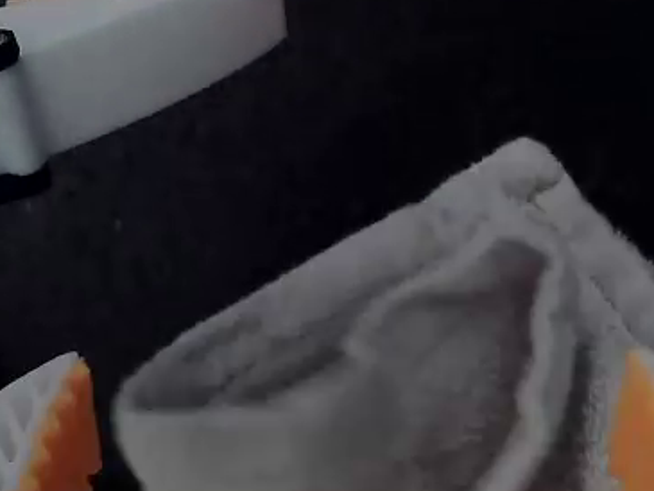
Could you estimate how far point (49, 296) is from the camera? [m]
0.306 m
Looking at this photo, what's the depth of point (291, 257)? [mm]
258 mm
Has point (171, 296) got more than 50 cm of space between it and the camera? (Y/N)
N
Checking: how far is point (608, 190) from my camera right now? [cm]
21.5 cm
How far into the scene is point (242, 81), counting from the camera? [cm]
29.2 cm
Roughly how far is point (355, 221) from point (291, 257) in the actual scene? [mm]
20 mm
